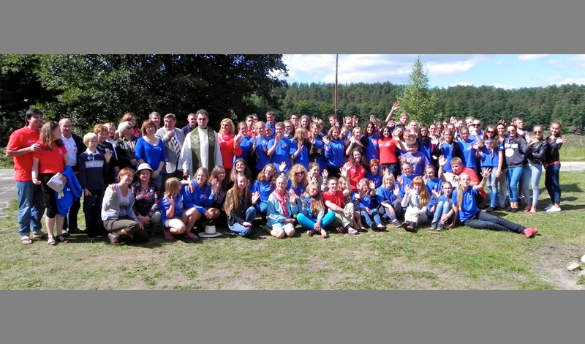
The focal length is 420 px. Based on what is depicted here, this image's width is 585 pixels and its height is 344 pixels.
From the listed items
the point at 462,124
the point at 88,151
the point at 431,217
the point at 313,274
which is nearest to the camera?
the point at 313,274

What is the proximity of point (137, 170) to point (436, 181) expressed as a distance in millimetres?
4852

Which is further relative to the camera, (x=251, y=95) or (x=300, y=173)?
(x=251, y=95)

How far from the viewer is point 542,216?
7.61m

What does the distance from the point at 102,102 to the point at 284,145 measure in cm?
1357

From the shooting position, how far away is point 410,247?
5.78 meters

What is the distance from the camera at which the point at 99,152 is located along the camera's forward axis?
6.07 metres

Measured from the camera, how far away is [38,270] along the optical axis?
4.85 meters

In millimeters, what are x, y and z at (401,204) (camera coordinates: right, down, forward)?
(1802, 537, 6965)

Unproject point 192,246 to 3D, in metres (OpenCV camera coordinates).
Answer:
(-1.38, 1.02, 5.83)

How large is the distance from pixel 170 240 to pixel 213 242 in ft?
2.05

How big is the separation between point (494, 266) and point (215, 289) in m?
3.22

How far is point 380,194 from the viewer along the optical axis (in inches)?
278

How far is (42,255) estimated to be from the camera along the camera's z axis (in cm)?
541

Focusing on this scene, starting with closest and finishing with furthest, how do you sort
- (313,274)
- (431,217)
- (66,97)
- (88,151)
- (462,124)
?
(313,274) < (88,151) < (431,217) < (462,124) < (66,97)

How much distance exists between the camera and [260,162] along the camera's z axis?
23.8 ft

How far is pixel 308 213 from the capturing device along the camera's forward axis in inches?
261

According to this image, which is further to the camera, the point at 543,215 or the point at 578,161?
the point at 578,161

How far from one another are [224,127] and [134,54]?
1346 cm

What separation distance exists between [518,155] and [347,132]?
3.25 meters

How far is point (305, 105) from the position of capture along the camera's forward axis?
63.8 m

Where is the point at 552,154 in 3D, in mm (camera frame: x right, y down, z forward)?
(4822, -319, 7836)
